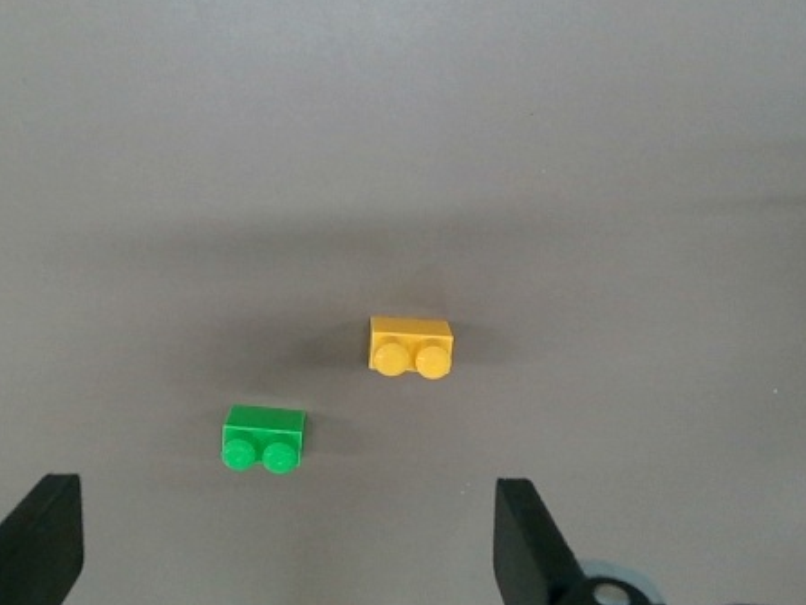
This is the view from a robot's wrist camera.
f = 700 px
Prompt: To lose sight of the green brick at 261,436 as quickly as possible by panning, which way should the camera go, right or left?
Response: Right.

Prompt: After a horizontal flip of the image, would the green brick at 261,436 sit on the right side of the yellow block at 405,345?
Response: Yes.

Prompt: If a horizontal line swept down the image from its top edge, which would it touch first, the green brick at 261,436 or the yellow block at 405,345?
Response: The yellow block.

